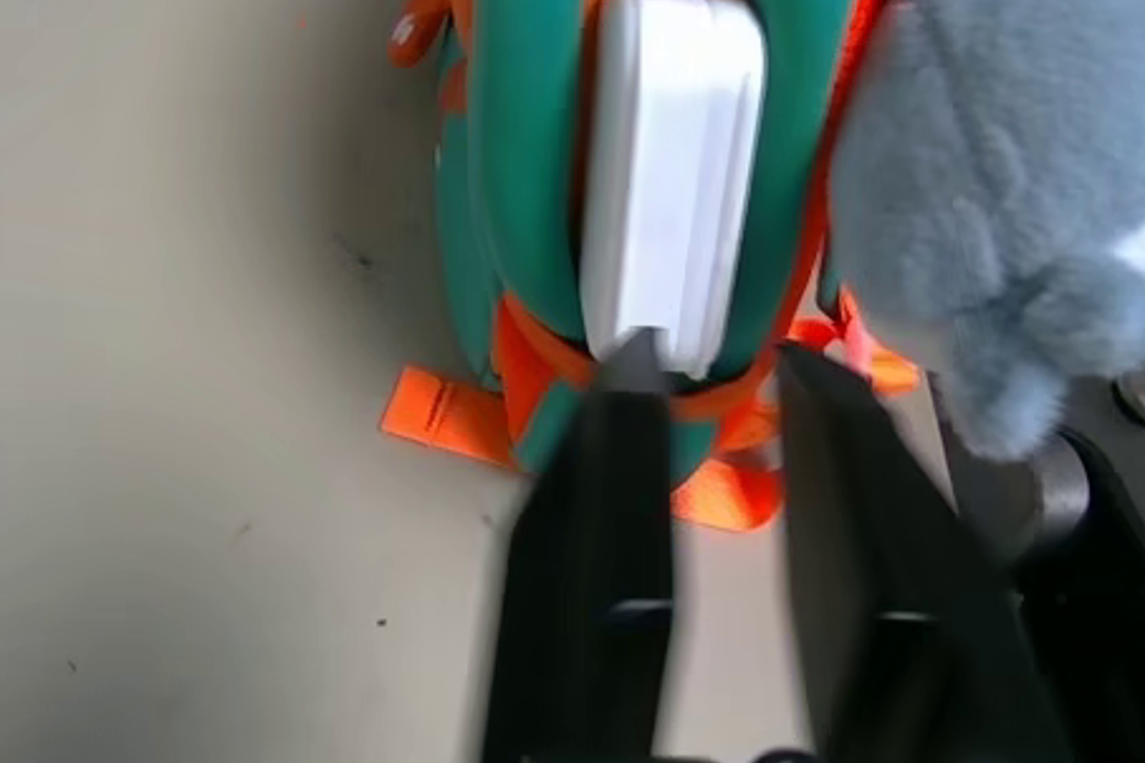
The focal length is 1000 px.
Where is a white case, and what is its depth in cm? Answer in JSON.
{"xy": [683, 39], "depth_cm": 16.8}
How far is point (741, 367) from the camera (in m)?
0.21
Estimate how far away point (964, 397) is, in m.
0.15
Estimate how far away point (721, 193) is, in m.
0.18
